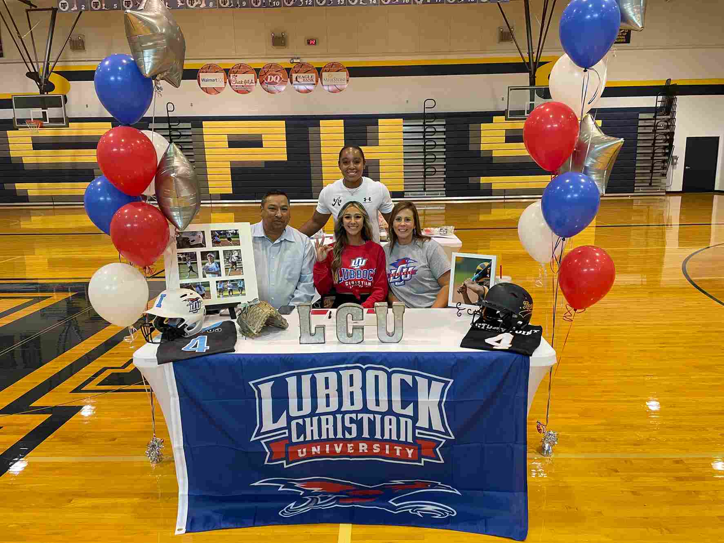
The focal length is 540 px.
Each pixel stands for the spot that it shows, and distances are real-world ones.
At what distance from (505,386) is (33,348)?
459 centimetres

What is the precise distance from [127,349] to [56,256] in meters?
4.96

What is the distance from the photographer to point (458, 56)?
572 inches

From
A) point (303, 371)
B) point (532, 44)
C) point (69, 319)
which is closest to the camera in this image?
point (303, 371)

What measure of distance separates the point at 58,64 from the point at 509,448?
16371mm

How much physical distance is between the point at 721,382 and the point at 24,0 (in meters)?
15.8

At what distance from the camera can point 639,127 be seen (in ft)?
49.3

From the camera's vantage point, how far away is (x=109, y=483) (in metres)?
3.08

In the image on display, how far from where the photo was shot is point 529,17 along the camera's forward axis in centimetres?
1291

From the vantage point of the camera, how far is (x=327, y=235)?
582 centimetres

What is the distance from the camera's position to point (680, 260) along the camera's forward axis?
7.91 m

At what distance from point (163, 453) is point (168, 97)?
1341cm

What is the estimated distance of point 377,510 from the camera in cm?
272

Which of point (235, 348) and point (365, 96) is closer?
point (235, 348)

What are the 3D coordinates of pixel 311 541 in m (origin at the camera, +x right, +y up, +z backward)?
(-0.24, -1.30, -2.58)

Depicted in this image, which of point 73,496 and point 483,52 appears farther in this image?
point 483,52

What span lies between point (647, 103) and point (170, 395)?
52.5 ft

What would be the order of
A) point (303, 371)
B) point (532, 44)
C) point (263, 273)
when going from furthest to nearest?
point (532, 44)
point (263, 273)
point (303, 371)

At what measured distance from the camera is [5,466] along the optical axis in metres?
3.27

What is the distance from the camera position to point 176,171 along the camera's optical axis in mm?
2930

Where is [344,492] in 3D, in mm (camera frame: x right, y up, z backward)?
(-93, -1160, -2811)

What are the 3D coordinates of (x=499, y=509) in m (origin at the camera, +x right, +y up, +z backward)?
(0.69, -1.19, -2.67)

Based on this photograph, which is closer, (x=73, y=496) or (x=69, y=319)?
(x=73, y=496)
